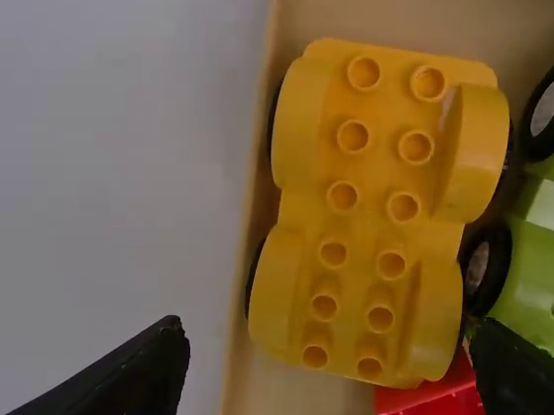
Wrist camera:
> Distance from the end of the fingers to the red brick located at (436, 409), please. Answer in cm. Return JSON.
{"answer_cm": 4.8}
